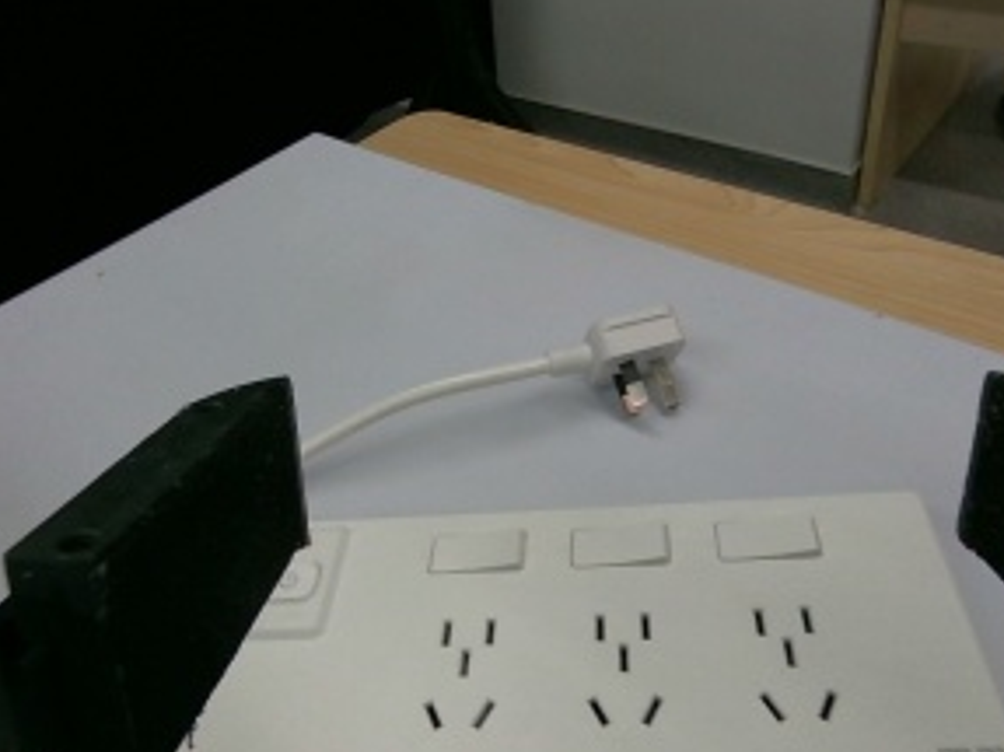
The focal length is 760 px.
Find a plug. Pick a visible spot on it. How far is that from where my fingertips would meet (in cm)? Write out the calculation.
Where the fingertips would meet: at (625, 414), depth ~ 11.2 cm
Plug: at (634, 341), depth ~ 28.7 cm
Ahead = object depth - fingertip depth = 28.7 - 11.2 = 17.5 cm
Right of the fingertips ~ 1.8 cm
Down from the fingertips ~ -1.5 cm
Straight-line distance = sqrt(ahead**2 + right**2 + down**2) = sqrt(17.5**2 + 1.8**2 + (-1.5)**2) = 17.7 cm
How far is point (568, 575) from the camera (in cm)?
22.3
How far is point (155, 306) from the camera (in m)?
0.402
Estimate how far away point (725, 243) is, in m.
0.415
